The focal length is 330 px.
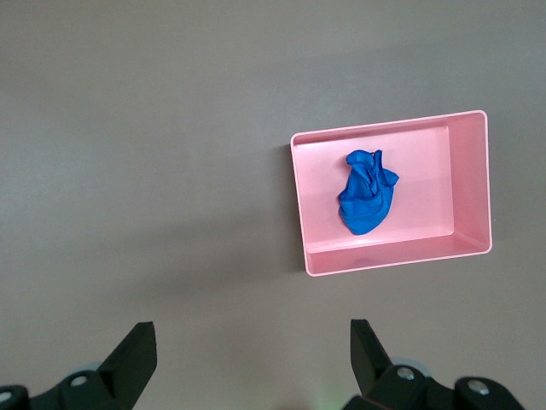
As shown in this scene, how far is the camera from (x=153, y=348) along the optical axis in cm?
14.9

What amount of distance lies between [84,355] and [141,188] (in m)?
0.381

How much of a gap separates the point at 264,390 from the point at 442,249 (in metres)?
0.468

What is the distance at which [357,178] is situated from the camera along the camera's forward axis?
60.9 centimetres

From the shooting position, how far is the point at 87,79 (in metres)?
0.605

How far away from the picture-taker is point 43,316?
67.5 centimetres

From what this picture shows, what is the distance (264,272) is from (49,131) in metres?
0.492

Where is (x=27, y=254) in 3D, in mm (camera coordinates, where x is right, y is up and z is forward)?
(-496, -97, 655)

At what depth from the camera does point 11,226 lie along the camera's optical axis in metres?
0.646

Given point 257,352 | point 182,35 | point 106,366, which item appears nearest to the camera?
point 106,366

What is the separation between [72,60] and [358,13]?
530mm

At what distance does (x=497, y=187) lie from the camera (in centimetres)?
64.3

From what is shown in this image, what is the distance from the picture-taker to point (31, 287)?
66.5cm

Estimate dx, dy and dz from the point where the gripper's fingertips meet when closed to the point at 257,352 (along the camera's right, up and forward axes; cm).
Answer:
(-2.7, -24.7, 52.8)

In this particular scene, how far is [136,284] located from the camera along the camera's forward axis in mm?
666

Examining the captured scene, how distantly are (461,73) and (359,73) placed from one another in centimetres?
19.2

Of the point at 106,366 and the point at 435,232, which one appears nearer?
the point at 106,366

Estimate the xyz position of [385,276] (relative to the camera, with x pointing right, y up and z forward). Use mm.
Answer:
(223, -142, 669)

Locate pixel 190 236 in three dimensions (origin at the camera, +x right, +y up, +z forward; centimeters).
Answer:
(-16.7, -5.9, 65.2)

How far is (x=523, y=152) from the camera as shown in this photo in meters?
0.633

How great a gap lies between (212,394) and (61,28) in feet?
2.546

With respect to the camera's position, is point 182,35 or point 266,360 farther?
point 266,360

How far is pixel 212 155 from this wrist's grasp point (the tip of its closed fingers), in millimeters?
502

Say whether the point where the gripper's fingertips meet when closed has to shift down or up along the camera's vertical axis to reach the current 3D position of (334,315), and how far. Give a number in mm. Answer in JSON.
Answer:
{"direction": "down", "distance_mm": 166}

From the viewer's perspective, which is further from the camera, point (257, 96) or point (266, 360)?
point (266, 360)

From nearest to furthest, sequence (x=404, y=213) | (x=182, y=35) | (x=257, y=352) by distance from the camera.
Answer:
(x=182, y=35) < (x=404, y=213) < (x=257, y=352)

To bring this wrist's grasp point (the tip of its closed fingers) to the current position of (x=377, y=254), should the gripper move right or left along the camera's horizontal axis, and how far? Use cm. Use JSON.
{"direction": "right", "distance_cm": 20.0}
